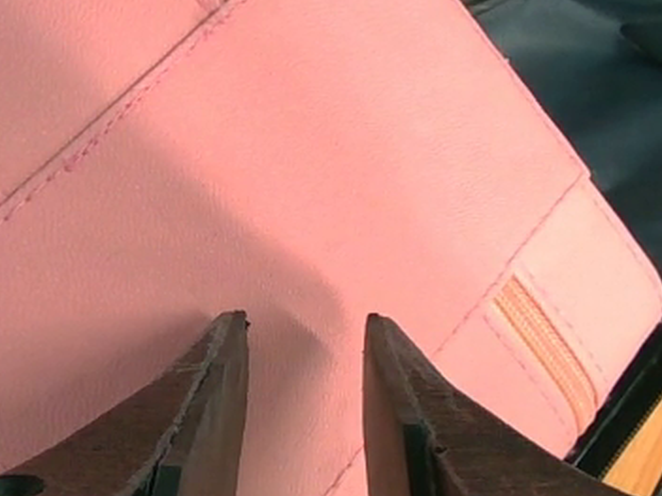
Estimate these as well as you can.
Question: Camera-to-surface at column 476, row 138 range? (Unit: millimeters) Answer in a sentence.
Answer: Along the camera's viewing axis, the surface at column 476, row 138 is 180 mm out.

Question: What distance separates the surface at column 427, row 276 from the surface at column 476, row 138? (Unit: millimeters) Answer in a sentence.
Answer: From the surface at column 427, row 276 to the surface at column 476, row 138 it is 33 mm.

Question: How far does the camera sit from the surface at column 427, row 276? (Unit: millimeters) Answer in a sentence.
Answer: The estimated depth of the surface at column 427, row 276 from the camera is 173 mm.

